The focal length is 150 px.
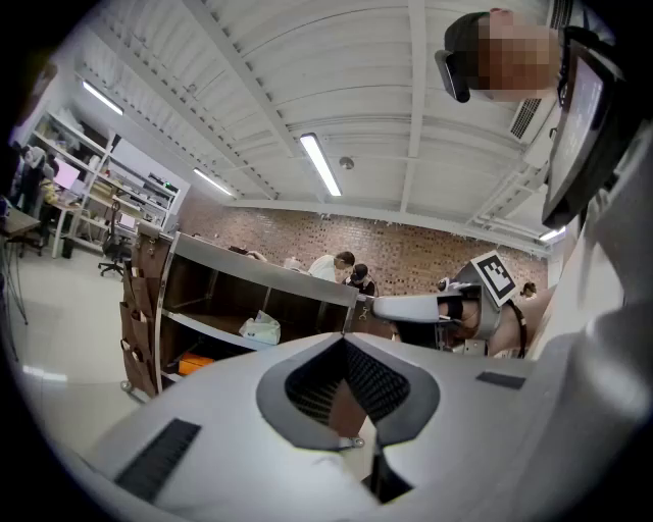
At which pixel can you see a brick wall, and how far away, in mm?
(429,246), 2432 mm

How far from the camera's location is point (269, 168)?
266.8 cm

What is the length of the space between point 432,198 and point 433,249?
34.75 inches

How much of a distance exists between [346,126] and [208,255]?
2000 mm

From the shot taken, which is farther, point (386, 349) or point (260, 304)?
point (260, 304)

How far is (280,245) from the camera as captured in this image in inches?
121.01

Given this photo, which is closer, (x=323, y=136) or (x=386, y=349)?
(x=386, y=349)

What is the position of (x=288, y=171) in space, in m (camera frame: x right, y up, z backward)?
(-0.863, 1.679, -2.666)

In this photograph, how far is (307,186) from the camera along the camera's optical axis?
298.8 centimetres

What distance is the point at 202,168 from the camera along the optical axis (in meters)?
2.638

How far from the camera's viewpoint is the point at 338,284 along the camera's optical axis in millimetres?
587

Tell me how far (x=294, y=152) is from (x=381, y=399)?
2.637 metres

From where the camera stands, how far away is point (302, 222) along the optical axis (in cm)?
313.1

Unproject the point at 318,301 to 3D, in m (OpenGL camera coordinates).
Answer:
(-0.092, -0.276, -0.973)

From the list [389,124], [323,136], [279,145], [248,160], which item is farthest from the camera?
[248,160]

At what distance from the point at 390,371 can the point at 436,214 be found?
3.215 meters

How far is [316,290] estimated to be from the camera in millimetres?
566

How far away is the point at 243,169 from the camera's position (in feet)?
8.472
